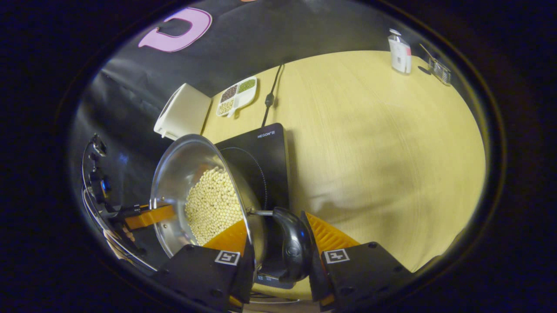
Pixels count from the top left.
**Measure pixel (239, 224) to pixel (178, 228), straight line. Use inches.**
About 9.8 in.

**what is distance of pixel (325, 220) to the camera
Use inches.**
About 8.2 in.

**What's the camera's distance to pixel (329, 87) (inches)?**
About 11.1 in.

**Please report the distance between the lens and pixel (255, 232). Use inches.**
About 4.2 in.

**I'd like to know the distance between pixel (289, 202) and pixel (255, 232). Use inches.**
About 3.7 in.

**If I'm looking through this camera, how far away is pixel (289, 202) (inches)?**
About 7.6 in.

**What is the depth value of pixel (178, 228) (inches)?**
About 8.8 in.

